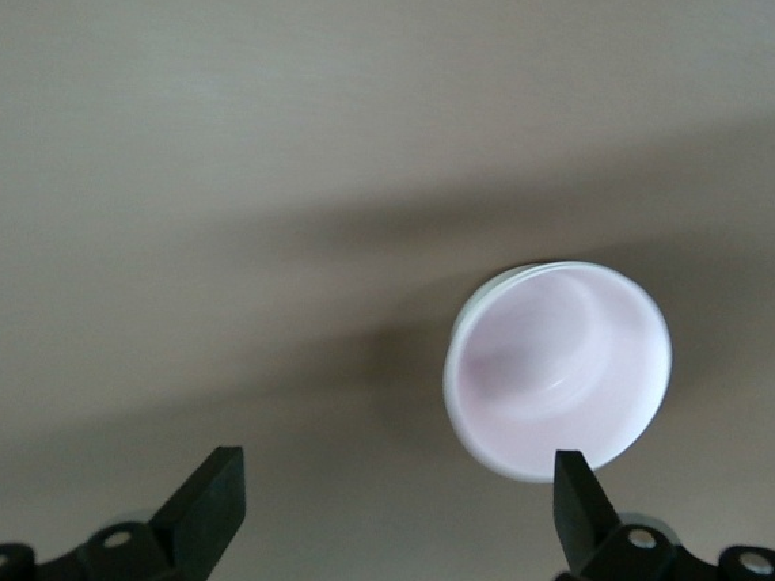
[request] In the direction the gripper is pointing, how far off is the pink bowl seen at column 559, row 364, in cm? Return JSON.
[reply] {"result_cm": 15.8}
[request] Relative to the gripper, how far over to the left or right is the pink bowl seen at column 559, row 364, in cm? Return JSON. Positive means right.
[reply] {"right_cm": 8.7}
